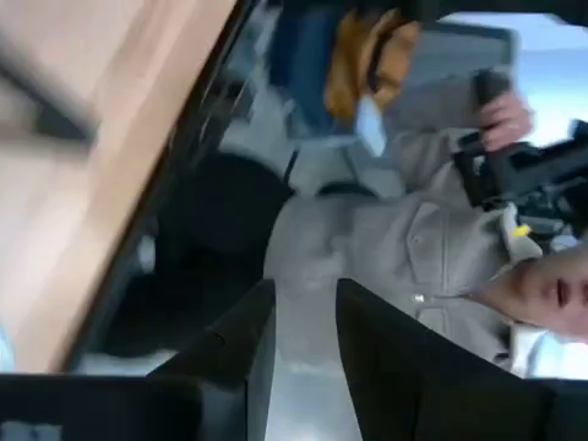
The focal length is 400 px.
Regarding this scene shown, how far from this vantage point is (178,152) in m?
0.424

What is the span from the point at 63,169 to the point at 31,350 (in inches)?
5.90

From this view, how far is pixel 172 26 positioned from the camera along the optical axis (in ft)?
1.291

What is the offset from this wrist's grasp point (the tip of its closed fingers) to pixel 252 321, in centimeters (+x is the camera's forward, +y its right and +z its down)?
(-3.3, -1.1, 0.0)

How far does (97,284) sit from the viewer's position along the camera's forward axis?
35.7 centimetres

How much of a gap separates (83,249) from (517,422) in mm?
363

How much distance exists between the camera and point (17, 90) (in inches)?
10.47

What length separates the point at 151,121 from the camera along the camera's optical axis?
387 millimetres

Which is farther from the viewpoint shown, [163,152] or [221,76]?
[221,76]

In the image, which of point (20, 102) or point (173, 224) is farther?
point (173, 224)

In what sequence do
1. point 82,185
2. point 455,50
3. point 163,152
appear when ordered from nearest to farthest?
1. point 82,185
2. point 163,152
3. point 455,50

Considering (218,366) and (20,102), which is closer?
(218,366)

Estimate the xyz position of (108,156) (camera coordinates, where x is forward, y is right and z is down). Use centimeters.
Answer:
(34.6, -16.7, -5.8)

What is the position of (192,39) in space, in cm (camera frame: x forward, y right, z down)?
(42.3, -11.0, -19.6)

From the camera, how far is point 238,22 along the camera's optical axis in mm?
484

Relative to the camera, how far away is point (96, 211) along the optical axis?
0.343m

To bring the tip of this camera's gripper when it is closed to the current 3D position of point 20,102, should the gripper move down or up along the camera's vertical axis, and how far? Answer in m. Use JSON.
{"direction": "up", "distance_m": 0.105}

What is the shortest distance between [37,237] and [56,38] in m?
0.152

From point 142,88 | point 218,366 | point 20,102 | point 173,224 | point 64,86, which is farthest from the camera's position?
point 173,224

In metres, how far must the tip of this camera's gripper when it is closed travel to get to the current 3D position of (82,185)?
0.288

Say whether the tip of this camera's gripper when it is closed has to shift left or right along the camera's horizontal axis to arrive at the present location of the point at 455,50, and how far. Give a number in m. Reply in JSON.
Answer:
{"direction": "right", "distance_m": 0.541}

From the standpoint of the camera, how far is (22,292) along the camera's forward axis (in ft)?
0.956

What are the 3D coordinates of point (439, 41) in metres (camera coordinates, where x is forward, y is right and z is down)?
(1.399, 0.497, -0.617)

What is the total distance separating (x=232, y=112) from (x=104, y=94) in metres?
0.128

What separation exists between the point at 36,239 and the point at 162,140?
162mm

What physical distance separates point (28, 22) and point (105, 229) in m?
0.174

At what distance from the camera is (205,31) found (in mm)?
440
